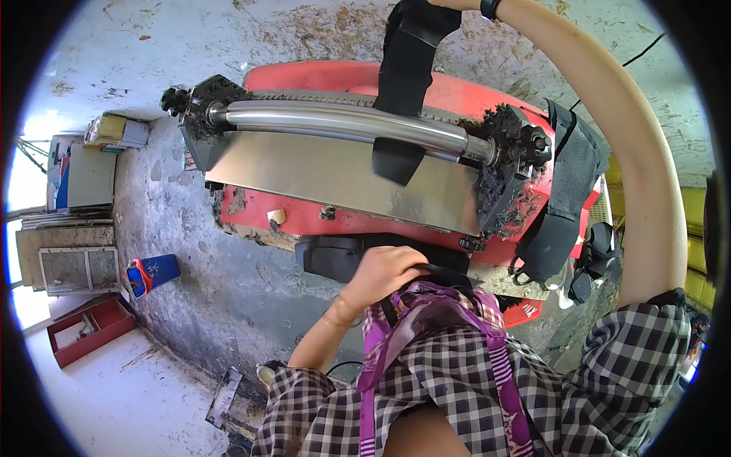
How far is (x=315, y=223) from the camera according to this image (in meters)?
0.551

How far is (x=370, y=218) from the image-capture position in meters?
0.532

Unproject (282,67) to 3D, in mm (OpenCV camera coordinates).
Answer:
(-234, -447, 507)

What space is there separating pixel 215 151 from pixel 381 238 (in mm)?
396

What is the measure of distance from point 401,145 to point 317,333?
12.33 inches

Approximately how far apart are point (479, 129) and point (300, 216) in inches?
17.08

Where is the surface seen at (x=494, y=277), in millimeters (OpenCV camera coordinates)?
(317, 123, 509)

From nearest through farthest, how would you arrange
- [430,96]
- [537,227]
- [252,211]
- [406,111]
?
1. [537,227]
2. [406,111]
3. [430,96]
4. [252,211]

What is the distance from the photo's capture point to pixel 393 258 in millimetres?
314

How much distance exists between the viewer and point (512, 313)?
1.121 m

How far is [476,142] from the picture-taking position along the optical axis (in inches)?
10.88

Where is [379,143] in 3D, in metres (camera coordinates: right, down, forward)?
(0.020, -0.122, 0.326)

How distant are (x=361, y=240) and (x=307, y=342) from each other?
249mm

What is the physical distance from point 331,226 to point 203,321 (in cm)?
172.0

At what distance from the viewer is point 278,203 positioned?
553 mm

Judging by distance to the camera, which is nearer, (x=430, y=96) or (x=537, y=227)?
(x=537, y=227)

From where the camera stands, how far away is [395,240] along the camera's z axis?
50.9 cm

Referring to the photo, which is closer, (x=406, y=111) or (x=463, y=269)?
(x=406, y=111)

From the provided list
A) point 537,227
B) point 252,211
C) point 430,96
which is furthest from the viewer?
point 252,211

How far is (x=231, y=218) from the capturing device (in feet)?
1.894

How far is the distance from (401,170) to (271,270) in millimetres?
1262

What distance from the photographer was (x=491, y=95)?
17.88 inches

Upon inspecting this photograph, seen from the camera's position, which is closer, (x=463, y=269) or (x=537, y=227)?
(x=537, y=227)
